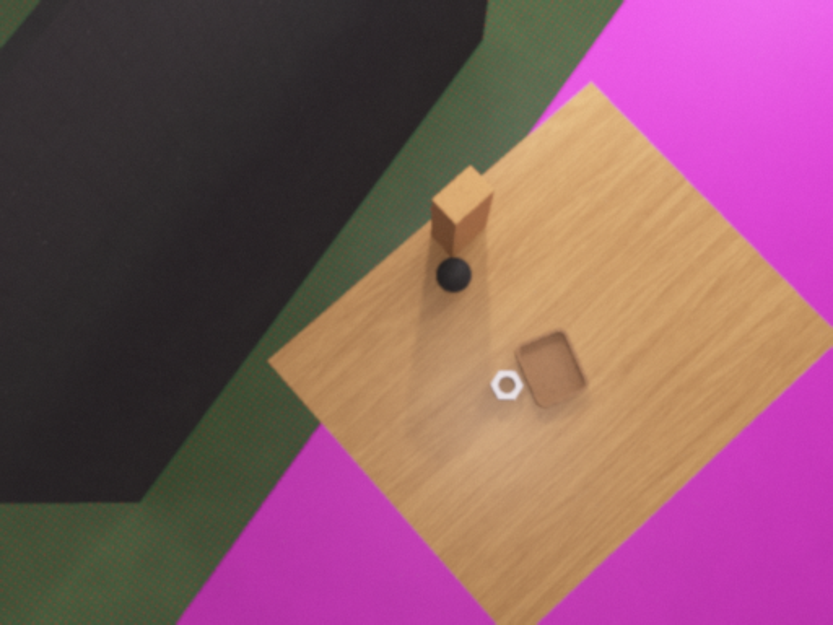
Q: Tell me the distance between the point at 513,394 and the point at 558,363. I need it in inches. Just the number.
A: 2.7
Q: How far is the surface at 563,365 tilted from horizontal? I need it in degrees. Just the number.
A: 1
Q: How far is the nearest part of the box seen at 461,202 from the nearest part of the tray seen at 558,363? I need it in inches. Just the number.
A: 5.2
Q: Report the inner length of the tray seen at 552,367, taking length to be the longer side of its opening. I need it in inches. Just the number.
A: 2.8
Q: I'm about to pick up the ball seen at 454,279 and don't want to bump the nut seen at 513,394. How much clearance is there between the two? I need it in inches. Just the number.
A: 4.1
